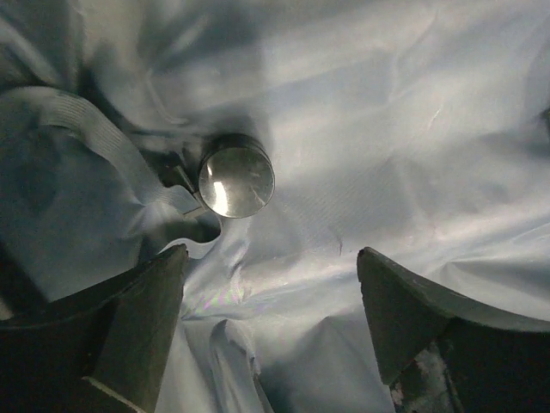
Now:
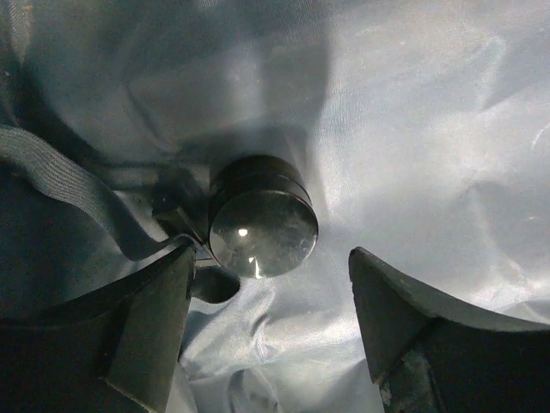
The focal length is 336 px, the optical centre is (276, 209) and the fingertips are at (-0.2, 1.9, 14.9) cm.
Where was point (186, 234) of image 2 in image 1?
[182, 186]
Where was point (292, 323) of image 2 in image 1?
[262, 267]
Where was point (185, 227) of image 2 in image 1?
[182, 181]
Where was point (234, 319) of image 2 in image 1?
[217, 263]
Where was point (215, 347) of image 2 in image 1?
[202, 287]
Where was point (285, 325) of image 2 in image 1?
[256, 269]
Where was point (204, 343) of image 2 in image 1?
[193, 284]
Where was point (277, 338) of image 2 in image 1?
[250, 280]
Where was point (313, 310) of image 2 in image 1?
[277, 256]
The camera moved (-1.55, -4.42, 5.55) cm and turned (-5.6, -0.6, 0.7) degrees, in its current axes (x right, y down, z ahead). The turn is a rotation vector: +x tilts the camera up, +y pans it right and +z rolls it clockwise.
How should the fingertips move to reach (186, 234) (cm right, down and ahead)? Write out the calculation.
Match in image 1: (182, 186)
Lens distortion: small
With the camera's turn undone = (182, 186) rotated by (5.6, 0.6, -0.7) degrees = (184, 154)
Shift in y = 154 - 234 = -80 px
Pixels from centre = 154 - 209 = -55 px
Depth = (focal length × move down - pixels from centre × move ahead) / shift = (336 × (-4.42) - (-55) × 5.55) / (-80) = (-1485.12 - (-305.25)) / (-80) = -1179.87 / (-80) = 14.7 cm
Right of the camera = (x - centre x) × depth / focal length = (186 - 276) × 14.7 / 336 = -3.9 cm
Down from the camera = (y - centre y) × depth / focal length = (234 - 209) × 14.7 / 336 = 1.1 cm
Offset = (right, down, depth) - fingertips = (-3.9, 1.1, 14.7) - (-0.2, 1.9, 14.9) = (-3.7, -0.8, -0.2) cm
Between the fingers? maybe
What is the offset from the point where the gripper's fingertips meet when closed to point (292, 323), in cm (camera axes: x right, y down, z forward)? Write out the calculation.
Match in image 1: (262, 267)
Lens distortion: small
With the camera's turn undone = (262, 267) rotated by (5.6, 0.6, -0.7) degrees = (266, 234)
Shift in y = 234 - 323 = -89 px
Pixels from centre = 234 - 209 = 25 px
Depth = (focal length × move down - pixels from centre × move ahead) / shift = (336 × (-4.42) - 25 × 5.55) / (-89) = (-1485.12 - 138.75) / (-89) = -1623.87 / (-89) = 18.2 cm
Right of the camera = (x - centre x) × depth / focal length = (292 - 276) × 18.2 / 336 = 0.9 cm
Down from the camera = (y - centre y) × depth / focal length = (323 - 209) × 18.2 / 336 = 6.2 cm
Offset = (right, down, depth) - fingertips = (0.9, 6.2, 18.2) - (-0.2, 1.9, 14.9) = (1.1, 4.3, 3.3) cm
Between the fingers? no
